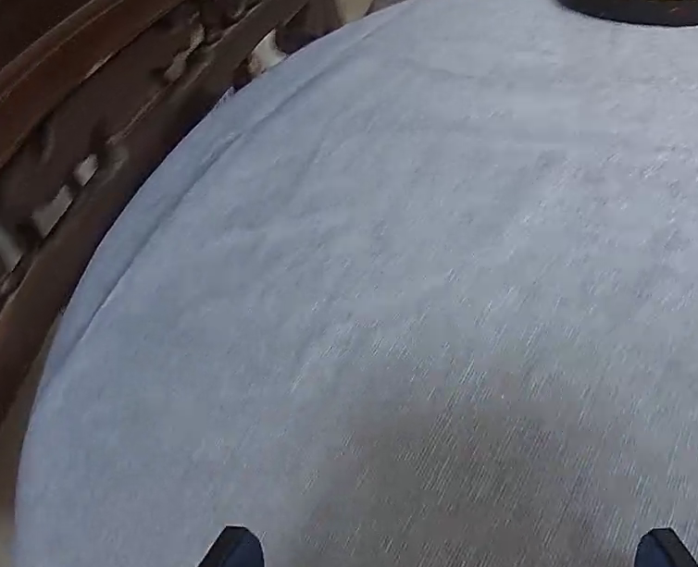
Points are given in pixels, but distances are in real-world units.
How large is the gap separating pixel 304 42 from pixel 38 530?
0.649 m

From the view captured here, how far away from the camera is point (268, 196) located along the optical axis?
0.323 meters

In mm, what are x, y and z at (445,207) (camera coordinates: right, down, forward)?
(45, -37, 270)

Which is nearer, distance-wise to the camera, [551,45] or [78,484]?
[78,484]

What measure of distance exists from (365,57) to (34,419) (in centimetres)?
34.7

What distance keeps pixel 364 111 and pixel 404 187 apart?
3.92 inches

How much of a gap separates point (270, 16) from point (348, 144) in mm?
366

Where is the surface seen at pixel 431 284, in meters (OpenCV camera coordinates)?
(0.035, 0.000, 0.237)

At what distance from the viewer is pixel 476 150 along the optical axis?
0.299 meters

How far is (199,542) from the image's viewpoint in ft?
0.606

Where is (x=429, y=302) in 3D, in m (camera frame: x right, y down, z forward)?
(0.033, 0.008, 0.230)

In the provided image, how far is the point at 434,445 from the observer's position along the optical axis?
0.606 feet

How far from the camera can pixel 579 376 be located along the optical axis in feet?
0.609

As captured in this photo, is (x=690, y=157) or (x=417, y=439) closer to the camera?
(x=417, y=439)

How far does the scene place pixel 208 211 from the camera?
1.091 feet

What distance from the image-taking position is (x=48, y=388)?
27.3 centimetres

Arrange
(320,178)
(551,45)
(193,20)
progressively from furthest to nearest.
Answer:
1. (193,20)
2. (551,45)
3. (320,178)

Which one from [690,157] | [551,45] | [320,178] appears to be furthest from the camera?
[551,45]

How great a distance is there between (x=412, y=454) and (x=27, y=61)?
12.67 inches

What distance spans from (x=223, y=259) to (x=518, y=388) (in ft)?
0.557

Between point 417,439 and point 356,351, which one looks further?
point 356,351

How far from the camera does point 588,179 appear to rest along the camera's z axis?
258mm

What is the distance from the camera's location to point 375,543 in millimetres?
166
